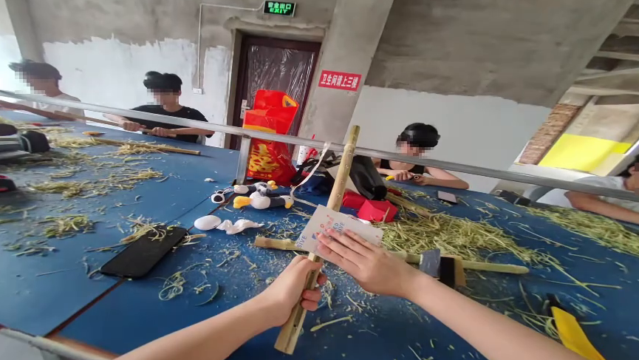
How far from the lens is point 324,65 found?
7.683 ft

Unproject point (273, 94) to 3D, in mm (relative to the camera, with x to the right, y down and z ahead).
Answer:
(-158, -385, 770)

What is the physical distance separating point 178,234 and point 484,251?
0.801 m

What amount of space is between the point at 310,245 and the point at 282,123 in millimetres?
560

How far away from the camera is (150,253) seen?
1.308 feet

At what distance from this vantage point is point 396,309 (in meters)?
0.425

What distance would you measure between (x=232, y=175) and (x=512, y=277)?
35.77 inches

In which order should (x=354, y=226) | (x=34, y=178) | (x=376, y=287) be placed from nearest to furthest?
(x=376, y=287) < (x=354, y=226) < (x=34, y=178)

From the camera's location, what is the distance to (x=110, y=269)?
0.351m

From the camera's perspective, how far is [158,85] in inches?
51.14

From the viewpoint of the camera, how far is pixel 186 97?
2.795 metres

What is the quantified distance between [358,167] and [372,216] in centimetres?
21.4

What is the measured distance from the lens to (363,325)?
37.3 centimetres

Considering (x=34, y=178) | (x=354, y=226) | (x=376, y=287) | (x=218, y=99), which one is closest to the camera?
(x=376, y=287)

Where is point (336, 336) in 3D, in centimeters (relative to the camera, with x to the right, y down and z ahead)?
(2.2, 29.5, 34.3)

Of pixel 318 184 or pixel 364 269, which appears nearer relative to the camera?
pixel 364 269

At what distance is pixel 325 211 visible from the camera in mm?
455

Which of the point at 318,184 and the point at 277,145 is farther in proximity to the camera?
the point at 318,184

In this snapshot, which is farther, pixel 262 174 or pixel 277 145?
pixel 262 174

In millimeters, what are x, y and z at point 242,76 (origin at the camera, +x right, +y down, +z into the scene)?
(-945, -1667, 2705)

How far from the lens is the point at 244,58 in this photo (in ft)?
8.711

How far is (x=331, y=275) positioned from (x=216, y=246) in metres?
0.248

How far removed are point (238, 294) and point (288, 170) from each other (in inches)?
22.82
